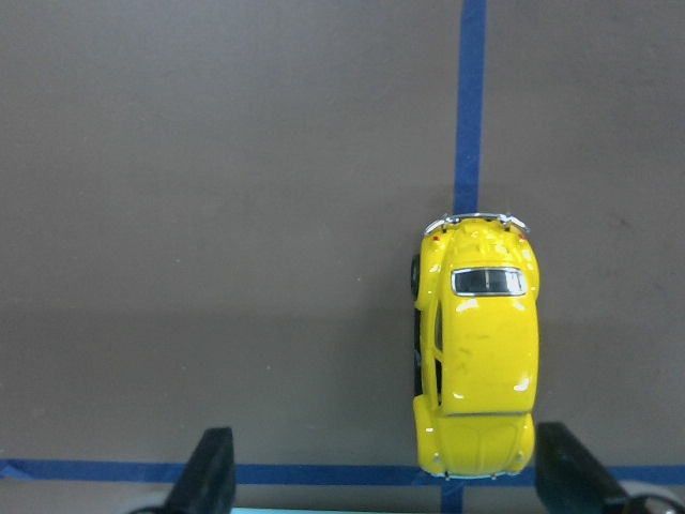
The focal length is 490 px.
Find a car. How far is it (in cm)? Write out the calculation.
Pixel: (474, 270)
Edges: (475, 213), (475, 477)
Size in pixels = 477 - 213 = 264 px
True size ≈ 10.4 cm
Depth = focal length · true size / size in pixels = 490 · 10.4 / 264 = 19.3 cm
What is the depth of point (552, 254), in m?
0.210
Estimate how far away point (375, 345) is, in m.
0.217
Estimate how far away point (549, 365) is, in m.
0.217
